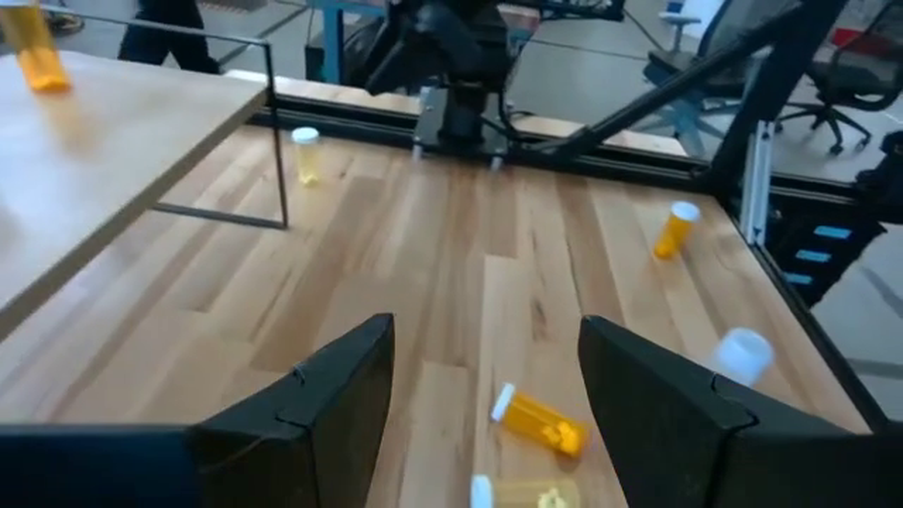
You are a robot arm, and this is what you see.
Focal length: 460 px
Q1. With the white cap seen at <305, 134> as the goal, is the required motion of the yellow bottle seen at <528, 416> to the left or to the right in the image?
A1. left

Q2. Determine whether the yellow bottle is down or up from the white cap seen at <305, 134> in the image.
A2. down

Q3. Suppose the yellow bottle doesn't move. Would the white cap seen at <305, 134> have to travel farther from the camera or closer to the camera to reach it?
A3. closer

